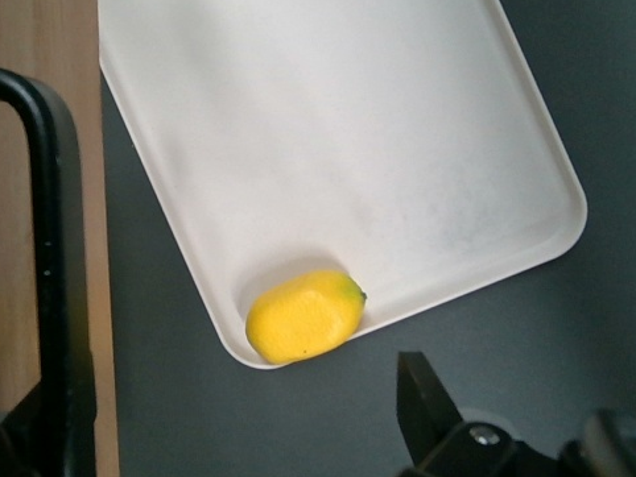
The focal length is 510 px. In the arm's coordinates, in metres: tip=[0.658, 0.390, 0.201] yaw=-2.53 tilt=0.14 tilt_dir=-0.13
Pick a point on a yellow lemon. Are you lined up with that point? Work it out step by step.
Yellow lemon: at (305, 316)
Where the gripper would land: (293, 249)
Error right in the picture ≈ 0.010 m
Error up in the picture ≈ -0.038 m
Picture right, in the arm's axes = (cos(yaw), sin(yaw)) = (cos(-2.53), sin(-2.53)) = (-0.819, -0.574)
Picture up, in the arm's axes = (-sin(yaw), cos(yaw)) = (0.574, -0.819)
Move = error right · picture right + error up · picture up = 0.010 · (-0.819, -0.574) + (-0.038) · (0.574, -0.819) = (-0.030, 0.025) m
Goal = tip + move = (0.658, 0.390) + (-0.030, 0.025) = (0.628, 0.415) m
Distance to move = √((-0.030)² + 0.025²) = 0.039 m
Lined up (within 0.02 m)? 0.039 ≥ 0.02, so no
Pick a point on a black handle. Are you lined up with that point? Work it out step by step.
Black handle: at (44, 251)
Where the gripper would land: (293, 249)
Error right in the picture ≈ -0.033 m
Error up in the picture ≈ 0.042 m
Picture right, in the arm's axes = (cos(yaw), sin(yaw)) = (cos(-2.53), sin(-2.53)) = (-0.819, -0.574)
Picture up, in the arm's axes = (-sin(yaw), cos(yaw)) = (0.574, -0.819)
Move = error right · picture right + error up · picture up = -0.033 · (-0.819, -0.574) + 0.042 · (0.574, -0.819) = (0.051, -0.015) m
Goal = tip + move = (0.658, 0.390) + (0.051, -0.015) = (0.709, 0.375) m
Distance to move = √(0.051² + (-0.015)²) = 0.053 m
Lined up (within 0.02 m)? 0.053 ≥ 0.02, so no
